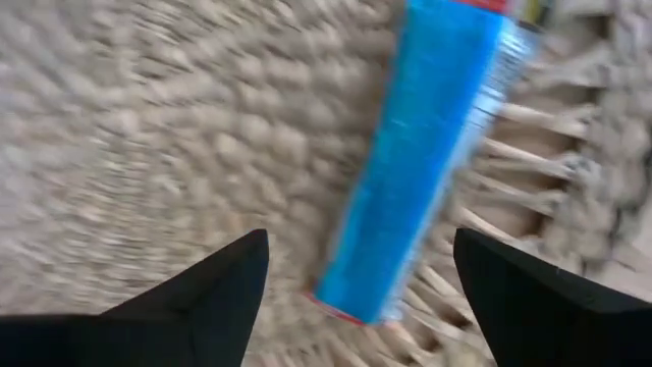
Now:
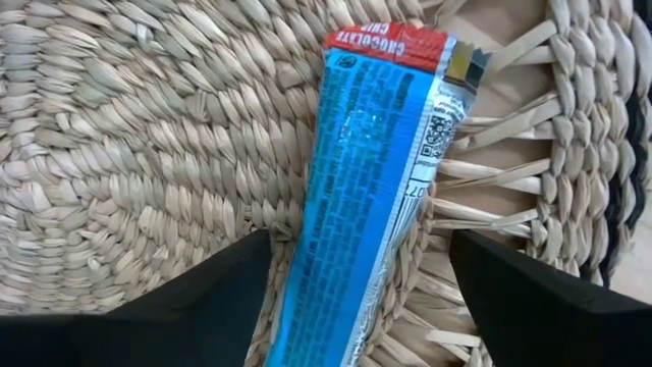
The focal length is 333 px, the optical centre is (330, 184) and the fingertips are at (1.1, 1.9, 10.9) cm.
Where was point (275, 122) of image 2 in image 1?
[352, 59]
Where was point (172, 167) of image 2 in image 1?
[254, 98]
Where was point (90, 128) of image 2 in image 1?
[185, 60]
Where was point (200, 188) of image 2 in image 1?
[275, 118]
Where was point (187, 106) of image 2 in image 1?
[276, 42]
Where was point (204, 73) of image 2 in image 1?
[293, 9]
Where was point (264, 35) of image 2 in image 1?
out of view
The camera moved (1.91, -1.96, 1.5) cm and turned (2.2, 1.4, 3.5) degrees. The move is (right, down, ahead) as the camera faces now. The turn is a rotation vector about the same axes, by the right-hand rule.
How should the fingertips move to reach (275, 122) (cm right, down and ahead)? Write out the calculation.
Match in image 1: (352, 59)
Lens distortion: small
With the camera's turn undone = (352, 59) rotated by (-2.2, -1.4, -3.5) degrees = (336, 73)
Parallax in x = 336 - 275 = 61 px
Pixels from centre = 336 - 330 = 6 px
Depth = (focal length * move right - pixels from centre * move ahead) / parallax = (333 * 1.91 - 6 * 1.5) / 61 = (636.03 - 9) / 61 = 627.03 / 61 = 10.3 cm
Right of the camera = (x - centre x) * depth / focal length = (275 - 330) * 10.3 / 333 = -1.7 cm
Down from the camera = (y - centre y) * depth / focal length = (122 - 184) * 10.3 / 333 = -1.9 cm
From the fingertips = (right, down, depth) - fingertips = (-1.7, -1.9, 10.3) - (1.1, 1.9, 10.9) = (-2.8, -3.8, -0.6) cm
Would closing now pinch that exact spot? no
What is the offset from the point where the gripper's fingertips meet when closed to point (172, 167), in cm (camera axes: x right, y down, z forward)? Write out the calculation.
Match in image 1: (254, 98)
Lens distortion: small
With the camera's turn undone = (254, 98) rotated by (-2.2, -1.4, -3.5) degrees = (241, 116)
Parallax in x = 241 - 172 = 69 px
Pixels from centre = 241 - 330 = -89 px
Depth = (focal length * move right - pixels from centre * move ahead) / parallax = (333 * 1.91 - (-89) * 1.5) / 69 = (636.03 - (-133.5)) / 69 = 769.53 / 69 = 11.2 cm
Right of the camera = (x - centre x) * depth / focal length = (172 - 330) * 11.2 / 333 = -5.3 cm
Down from the camera = (y - centre y) * depth / focal length = (167 - 184) * 11.2 / 333 = -0.6 cm
From the fingertips = (right, down, depth) - fingertips = (-5.3, -0.6, 11.2) - (1.1, 1.9, 10.9) = (-6.4, -2.5, 0.3) cm
Would closing now pinch that exact spot? no
